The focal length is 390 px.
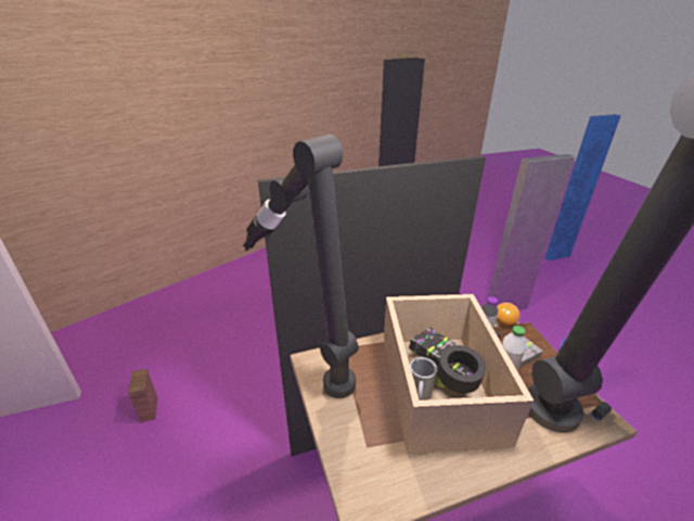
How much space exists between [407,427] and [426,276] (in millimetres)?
739

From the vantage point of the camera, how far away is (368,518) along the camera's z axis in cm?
78.5

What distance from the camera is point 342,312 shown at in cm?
92.1

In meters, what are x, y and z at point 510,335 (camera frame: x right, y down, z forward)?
(0.449, 0.208, 1.061)

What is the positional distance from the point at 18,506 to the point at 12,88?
6.530 ft

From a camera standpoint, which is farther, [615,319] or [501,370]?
[501,370]

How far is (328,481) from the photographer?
2.788ft

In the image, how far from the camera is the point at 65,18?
2.023m

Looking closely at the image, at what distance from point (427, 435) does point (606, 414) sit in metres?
0.491

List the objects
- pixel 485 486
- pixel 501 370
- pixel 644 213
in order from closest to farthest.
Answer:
pixel 644 213 → pixel 485 486 → pixel 501 370

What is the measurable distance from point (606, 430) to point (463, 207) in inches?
31.45

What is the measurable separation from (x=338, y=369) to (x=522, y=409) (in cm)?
43.5

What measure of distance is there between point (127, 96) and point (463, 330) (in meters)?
2.385

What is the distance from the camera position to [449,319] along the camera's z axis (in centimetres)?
117.9

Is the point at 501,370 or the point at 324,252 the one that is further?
the point at 501,370

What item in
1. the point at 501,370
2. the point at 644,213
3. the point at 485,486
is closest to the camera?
the point at 644,213

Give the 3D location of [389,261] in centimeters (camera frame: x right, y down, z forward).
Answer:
(15.9, 0.2, 143.0)

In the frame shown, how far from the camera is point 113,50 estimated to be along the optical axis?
221.2cm

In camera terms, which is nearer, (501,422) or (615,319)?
(615,319)

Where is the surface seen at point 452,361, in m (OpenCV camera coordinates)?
(0.273, 0.262, 0.995)

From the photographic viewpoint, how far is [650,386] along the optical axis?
7.229 feet

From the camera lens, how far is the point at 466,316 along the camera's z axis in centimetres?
117.0

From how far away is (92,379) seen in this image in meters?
2.227
